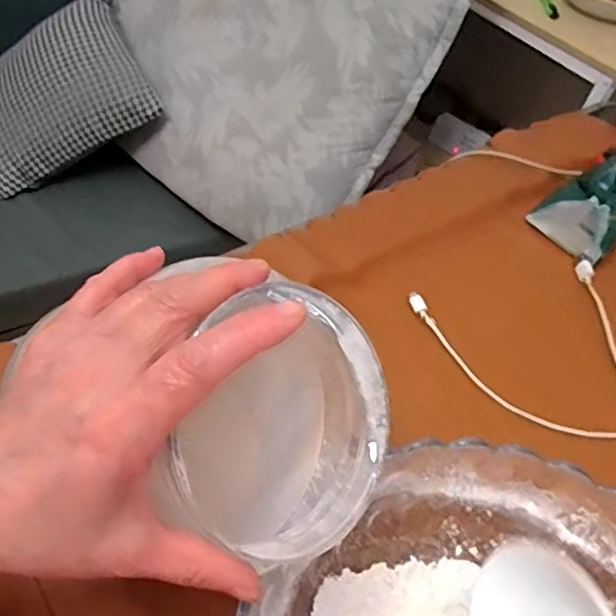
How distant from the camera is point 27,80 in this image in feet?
3.674

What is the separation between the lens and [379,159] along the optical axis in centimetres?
104.3

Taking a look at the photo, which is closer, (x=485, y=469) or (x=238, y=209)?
(x=485, y=469)

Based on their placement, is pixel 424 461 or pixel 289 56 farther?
pixel 289 56

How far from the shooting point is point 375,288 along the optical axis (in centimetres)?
58.4

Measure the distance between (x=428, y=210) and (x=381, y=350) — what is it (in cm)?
18.7

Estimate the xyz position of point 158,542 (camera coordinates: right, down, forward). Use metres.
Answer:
(-0.057, 0.088, 0.227)

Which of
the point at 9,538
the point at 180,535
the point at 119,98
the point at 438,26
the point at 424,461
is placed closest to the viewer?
the point at 9,538

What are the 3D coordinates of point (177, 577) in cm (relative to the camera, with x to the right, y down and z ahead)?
(-5.0, 10.3, 23.2)

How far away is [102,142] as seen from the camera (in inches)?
43.95

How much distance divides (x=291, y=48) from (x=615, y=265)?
64.3cm

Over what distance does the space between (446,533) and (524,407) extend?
0.604 ft

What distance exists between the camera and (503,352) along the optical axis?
1.889 feet

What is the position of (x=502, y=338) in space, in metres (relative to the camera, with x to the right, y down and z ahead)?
(0.176, 0.026, 0.583)

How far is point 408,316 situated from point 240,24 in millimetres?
800

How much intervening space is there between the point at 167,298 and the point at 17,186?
3.420 feet

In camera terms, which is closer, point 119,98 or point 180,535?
point 180,535

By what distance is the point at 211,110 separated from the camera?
43.90 inches

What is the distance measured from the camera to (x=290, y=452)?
36.9cm

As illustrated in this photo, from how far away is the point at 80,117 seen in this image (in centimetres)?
108.1

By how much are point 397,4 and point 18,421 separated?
924mm

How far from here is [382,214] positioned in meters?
0.647

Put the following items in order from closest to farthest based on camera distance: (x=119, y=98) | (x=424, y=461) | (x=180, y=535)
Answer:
(x=180, y=535) → (x=424, y=461) → (x=119, y=98)
